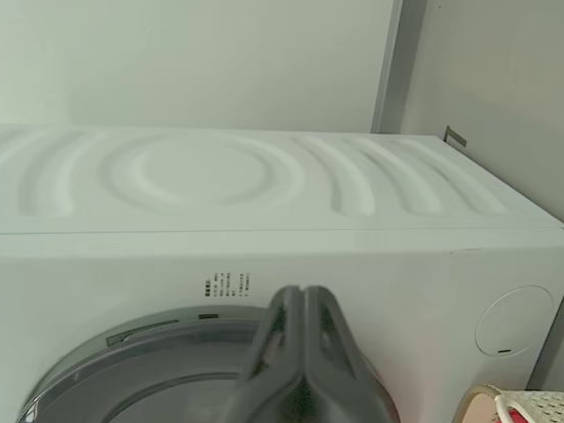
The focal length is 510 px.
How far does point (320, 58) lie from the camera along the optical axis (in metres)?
1.008

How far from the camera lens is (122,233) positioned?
52.4cm

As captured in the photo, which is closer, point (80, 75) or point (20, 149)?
point (20, 149)

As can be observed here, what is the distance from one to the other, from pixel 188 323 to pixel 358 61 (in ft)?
2.295

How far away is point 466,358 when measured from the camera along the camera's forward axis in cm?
56.2

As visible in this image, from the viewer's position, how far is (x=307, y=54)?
1.001m

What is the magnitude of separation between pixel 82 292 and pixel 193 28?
0.616 meters

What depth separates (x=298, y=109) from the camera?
1040 mm

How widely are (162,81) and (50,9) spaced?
21.2 centimetres

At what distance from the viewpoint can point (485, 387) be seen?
55.7cm

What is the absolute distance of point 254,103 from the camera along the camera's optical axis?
1023mm

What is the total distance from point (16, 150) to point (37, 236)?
29.5cm

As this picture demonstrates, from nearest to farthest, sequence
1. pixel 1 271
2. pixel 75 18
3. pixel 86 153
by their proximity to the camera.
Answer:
pixel 1 271, pixel 86 153, pixel 75 18

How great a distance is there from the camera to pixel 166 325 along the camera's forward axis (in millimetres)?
499

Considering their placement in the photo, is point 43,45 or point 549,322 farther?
point 43,45

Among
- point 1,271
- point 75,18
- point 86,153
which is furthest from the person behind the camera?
point 75,18

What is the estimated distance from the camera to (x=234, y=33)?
38.09 inches

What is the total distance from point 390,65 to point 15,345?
84.6 cm

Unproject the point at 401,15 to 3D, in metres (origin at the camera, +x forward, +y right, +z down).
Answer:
(1.047, 0.230, -0.375)

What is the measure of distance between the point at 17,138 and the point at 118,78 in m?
0.242

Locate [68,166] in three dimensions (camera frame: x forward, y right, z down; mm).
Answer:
(684, -284, -58)

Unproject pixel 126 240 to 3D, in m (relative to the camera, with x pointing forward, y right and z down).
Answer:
(0.510, -0.157, 0.030)

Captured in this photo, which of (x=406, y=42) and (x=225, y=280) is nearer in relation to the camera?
(x=225, y=280)
